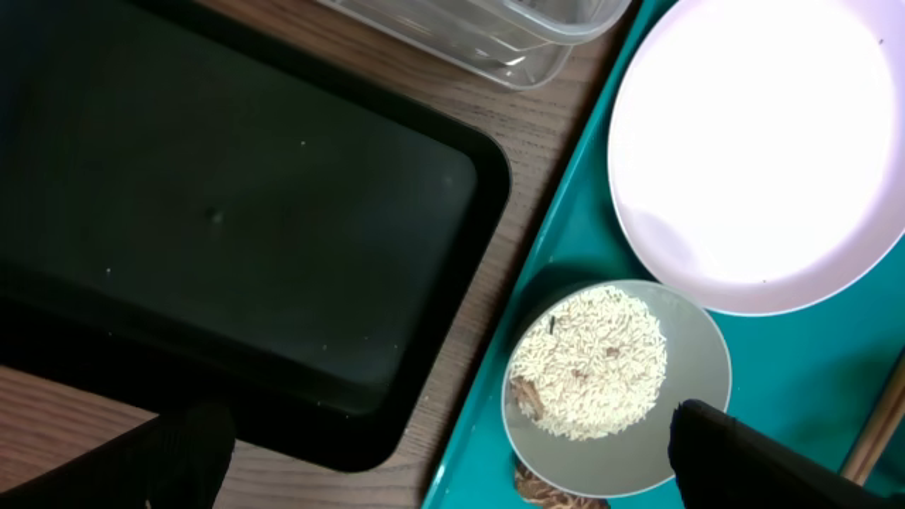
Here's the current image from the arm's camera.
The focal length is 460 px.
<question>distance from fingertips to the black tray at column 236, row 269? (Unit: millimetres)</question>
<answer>About 196 millimetres from the black tray at column 236, row 269.</answer>
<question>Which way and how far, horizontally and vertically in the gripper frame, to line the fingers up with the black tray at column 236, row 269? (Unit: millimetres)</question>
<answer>It's 118 millimetres to the left and 44 millimetres down in the gripper's frame.</answer>
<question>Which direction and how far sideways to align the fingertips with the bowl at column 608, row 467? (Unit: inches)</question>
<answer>3.5 inches to the right, more or less.</answer>
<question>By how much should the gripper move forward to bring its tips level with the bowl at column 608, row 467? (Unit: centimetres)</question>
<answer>10.8 centimetres in the pointing direction.</answer>
